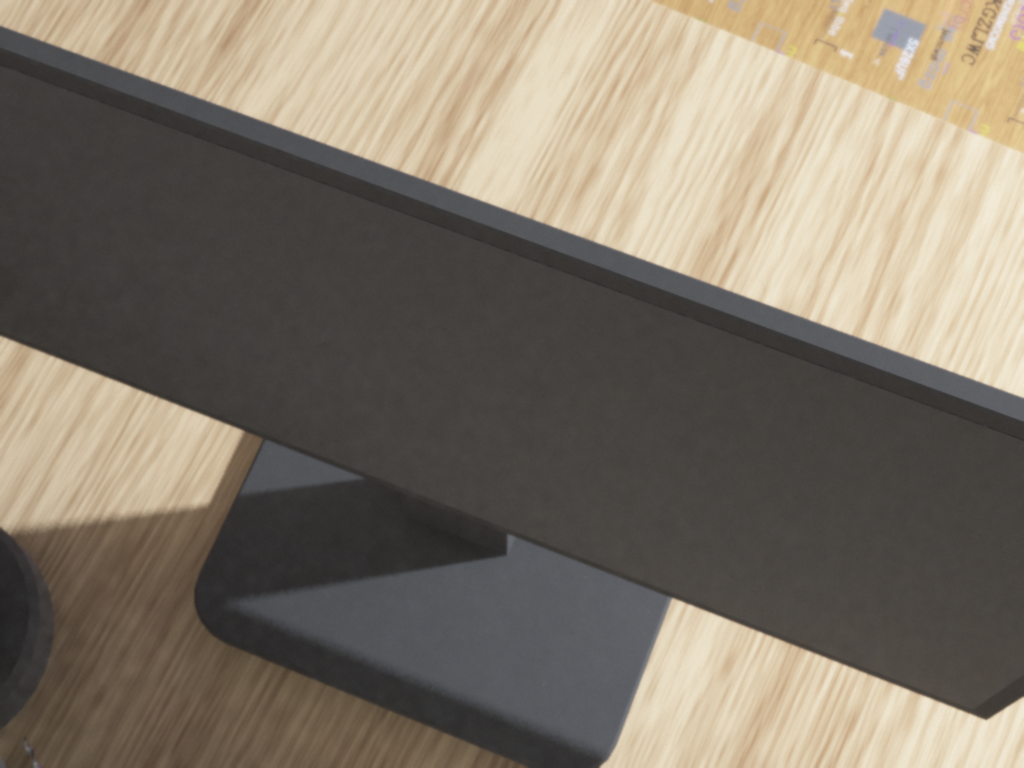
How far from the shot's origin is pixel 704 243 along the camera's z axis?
0.92 m

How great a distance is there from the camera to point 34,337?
2.572ft

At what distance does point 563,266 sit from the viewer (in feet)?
1.59

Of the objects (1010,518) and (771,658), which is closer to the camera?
(1010,518)

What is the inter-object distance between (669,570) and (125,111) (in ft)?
1.06

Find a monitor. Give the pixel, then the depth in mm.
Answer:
(498,426), 637 mm

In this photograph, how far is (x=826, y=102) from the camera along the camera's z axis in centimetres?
95.0

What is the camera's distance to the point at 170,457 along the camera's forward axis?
2.888 ft

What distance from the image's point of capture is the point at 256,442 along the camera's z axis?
88.3 centimetres

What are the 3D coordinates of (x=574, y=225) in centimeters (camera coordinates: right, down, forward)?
(3.3, -8.5, 92.5)

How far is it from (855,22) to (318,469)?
1.04 m

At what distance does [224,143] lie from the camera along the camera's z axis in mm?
499

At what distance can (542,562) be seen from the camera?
0.85 meters

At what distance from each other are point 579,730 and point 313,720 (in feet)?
0.42

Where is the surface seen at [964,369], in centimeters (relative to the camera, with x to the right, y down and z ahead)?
(23.4, -0.7, 89.6)

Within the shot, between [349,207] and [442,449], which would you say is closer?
[349,207]

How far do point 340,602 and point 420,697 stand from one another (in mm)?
61

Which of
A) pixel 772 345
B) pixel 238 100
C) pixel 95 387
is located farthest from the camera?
pixel 238 100
